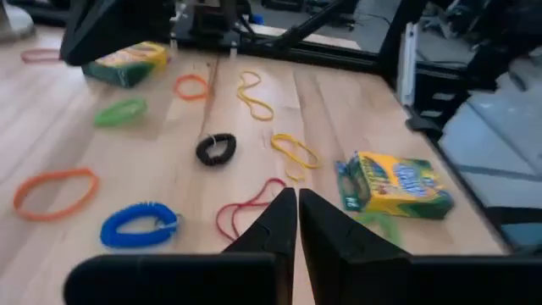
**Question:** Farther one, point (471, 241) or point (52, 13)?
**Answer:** point (52, 13)

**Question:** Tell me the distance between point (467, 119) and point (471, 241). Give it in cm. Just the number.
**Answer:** 241.3

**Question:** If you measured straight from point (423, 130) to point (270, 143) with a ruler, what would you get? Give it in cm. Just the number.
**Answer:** 25.9

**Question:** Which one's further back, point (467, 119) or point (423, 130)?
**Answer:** point (467, 119)

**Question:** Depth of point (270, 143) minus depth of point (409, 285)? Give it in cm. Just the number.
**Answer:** 31.2

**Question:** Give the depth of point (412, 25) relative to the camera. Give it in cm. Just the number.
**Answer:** 50.3

